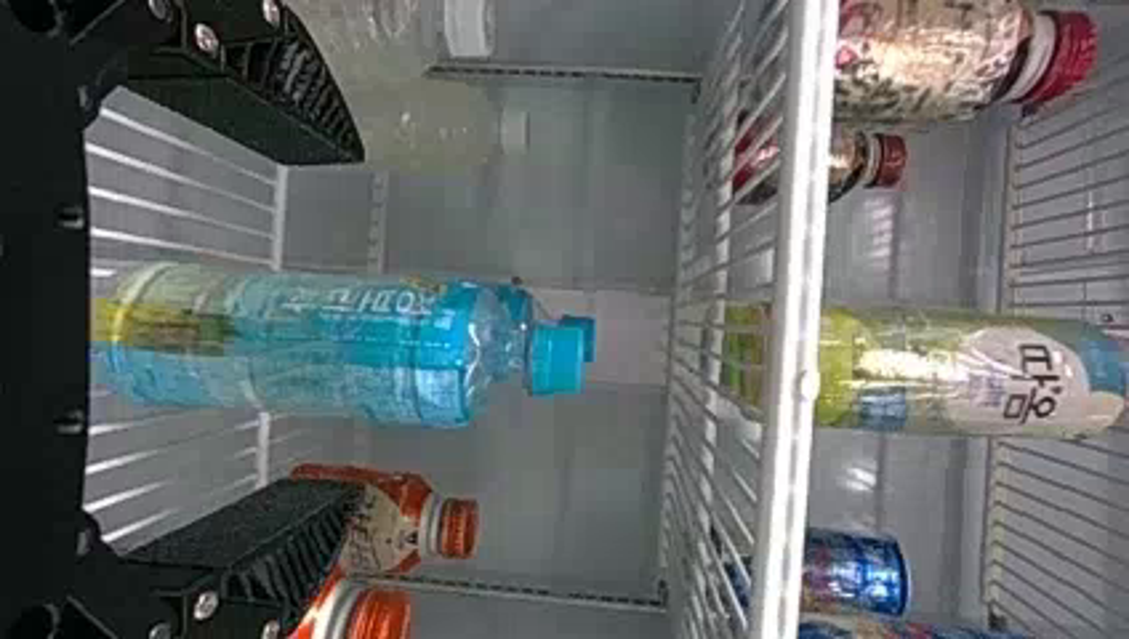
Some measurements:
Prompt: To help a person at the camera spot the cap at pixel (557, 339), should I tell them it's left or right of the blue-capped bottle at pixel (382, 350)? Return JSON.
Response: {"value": "right"}

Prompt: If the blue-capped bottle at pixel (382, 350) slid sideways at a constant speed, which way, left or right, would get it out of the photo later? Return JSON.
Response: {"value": "right"}

